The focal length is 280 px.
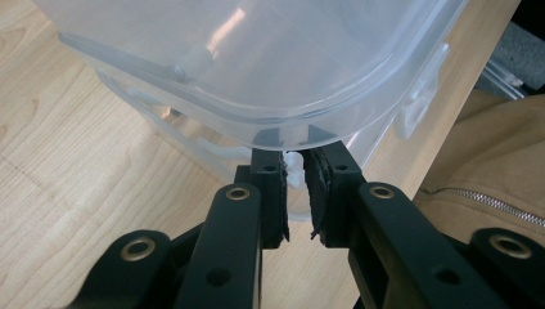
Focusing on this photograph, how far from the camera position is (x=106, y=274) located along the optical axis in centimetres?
5.3

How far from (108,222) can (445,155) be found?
362 millimetres

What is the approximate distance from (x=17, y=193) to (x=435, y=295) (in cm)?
31.4

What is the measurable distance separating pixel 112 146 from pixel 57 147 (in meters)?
0.05

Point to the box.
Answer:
[257,66]

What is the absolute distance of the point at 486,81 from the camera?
1123 millimetres

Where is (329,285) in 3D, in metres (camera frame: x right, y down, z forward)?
(0.054, 0.123, 0.262)

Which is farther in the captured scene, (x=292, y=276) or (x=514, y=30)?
(x=514, y=30)

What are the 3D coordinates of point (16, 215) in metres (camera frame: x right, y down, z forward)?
(-0.218, 0.052, 0.236)

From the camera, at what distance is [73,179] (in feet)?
0.82

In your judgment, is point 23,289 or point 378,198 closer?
point 378,198

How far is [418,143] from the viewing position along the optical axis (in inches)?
12.27

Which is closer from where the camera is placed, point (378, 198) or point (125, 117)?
point (378, 198)

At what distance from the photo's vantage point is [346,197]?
0.09 metres

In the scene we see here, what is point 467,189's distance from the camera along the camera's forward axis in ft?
0.86

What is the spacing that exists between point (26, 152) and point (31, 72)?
78 millimetres

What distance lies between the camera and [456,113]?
32.9 centimetres

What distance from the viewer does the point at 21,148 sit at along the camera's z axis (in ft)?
0.81
